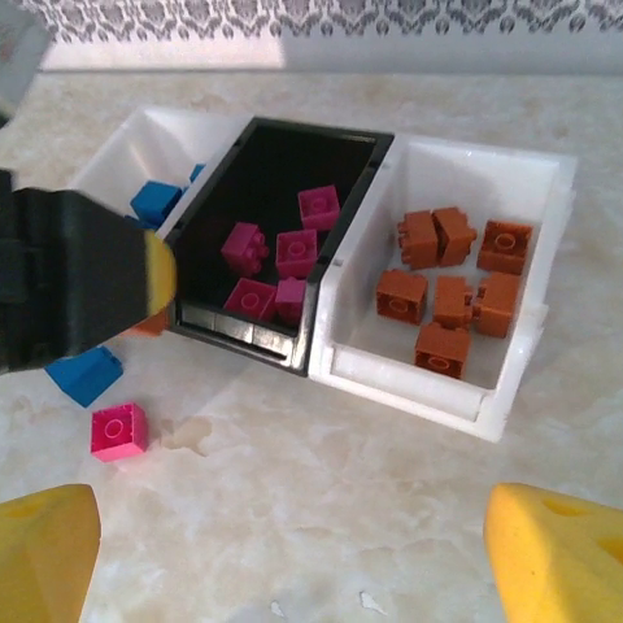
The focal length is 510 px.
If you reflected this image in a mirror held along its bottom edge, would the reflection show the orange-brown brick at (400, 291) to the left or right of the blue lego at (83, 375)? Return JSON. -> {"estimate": "right"}
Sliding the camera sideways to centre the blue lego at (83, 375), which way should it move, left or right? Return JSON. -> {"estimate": "left"}
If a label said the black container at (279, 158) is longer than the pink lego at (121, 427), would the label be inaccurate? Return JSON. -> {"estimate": "no"}
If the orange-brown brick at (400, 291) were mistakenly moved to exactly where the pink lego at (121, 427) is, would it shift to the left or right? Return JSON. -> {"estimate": "left"}
